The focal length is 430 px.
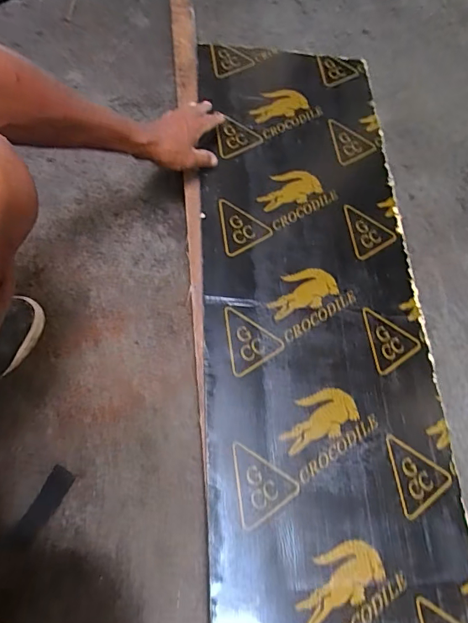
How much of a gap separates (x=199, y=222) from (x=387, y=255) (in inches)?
11.39

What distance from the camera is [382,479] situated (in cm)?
54.9

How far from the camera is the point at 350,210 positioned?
66.6 centimetres

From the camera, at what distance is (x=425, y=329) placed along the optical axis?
2.063ft

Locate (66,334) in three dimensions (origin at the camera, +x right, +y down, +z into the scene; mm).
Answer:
(-245, 30, 615)

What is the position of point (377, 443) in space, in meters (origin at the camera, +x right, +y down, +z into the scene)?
(0.179, 0.163, 0.563)

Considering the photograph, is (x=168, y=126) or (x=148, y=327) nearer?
(x=168, y=126)

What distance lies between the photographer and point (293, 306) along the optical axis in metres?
0.60

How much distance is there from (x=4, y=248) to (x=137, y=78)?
613 mm

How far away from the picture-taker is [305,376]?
57.0 centimetres

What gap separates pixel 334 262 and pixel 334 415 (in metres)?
0.22

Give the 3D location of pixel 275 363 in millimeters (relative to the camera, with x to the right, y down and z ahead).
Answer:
(52, 65, 568)

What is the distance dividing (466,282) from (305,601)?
1.578ft

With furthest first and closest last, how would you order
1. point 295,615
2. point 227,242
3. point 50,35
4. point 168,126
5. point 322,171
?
point 50,35
point 322,171
point 227,242
point 168,126
point 295,615

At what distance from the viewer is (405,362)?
60.4cm

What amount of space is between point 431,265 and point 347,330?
0.619 ft

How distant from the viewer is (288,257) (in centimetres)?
62.2

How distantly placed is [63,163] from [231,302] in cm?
39.6

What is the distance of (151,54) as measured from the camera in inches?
30.51

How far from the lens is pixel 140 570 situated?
53.4cm

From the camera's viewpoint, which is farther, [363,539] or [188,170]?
[188,170]

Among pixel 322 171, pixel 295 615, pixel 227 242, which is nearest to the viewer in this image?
pixel 295 615

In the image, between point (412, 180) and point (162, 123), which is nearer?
point (162, 123)
